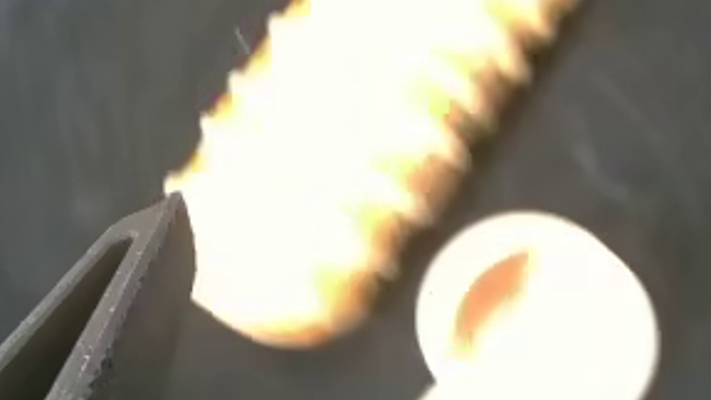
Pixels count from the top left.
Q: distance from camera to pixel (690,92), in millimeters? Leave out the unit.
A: 227
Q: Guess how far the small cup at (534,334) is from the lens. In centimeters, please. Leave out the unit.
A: 22.1
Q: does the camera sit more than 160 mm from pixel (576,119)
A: yes
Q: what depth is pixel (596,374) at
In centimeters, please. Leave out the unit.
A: 19.6
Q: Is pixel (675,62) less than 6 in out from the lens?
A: no
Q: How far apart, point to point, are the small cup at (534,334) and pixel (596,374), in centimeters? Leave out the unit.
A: 2.8
